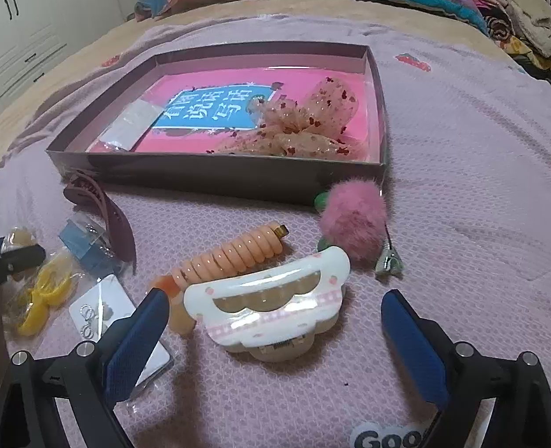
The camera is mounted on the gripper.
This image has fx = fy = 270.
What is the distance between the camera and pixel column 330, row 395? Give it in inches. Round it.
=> 4 in
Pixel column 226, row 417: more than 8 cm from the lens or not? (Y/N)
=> Y
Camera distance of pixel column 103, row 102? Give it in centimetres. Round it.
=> 25 cm
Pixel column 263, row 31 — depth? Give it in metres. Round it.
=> 0.40 m
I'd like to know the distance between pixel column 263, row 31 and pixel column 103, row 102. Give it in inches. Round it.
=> 12 in
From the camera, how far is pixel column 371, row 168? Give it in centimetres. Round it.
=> 13 cm
